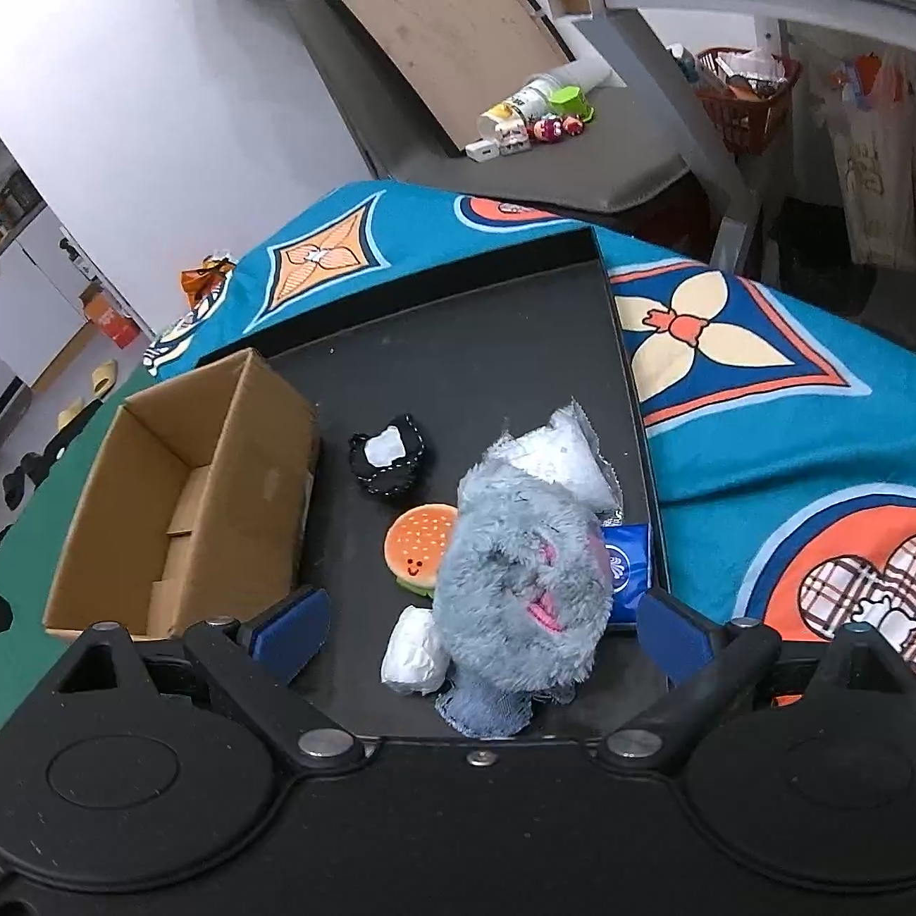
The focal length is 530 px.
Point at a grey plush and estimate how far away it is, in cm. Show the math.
Position in the image: (523, 539)
Opposite edges: (500, 691), (550, 483)
Apparent size = sqrt((550 - 500)^2 + (691 - 483)^2) = 214 px
Real size: about 8.3 cm
Depth = focal length * real size / apparent size = 530 * 8.3 / 214 = 20.6 cm
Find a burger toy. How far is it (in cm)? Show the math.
Position in the image: (417, 539)
Opposite edges: (402, 586), (428, 504)
Apparent size = sqrt((428 - 402)^2 + (586 - 504)^2) = 86 px
Real size: about 4.5 cm
Depth = focal length * real size / apparent size = 530 * 4.5 / 86 = 27.7 cm
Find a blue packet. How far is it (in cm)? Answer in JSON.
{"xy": [628, 542], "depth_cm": 23.5}
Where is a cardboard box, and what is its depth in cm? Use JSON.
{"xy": [218, 558], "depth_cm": 24.6}
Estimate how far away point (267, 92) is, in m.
1.15
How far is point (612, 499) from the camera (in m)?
0.26
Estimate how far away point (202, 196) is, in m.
1.20
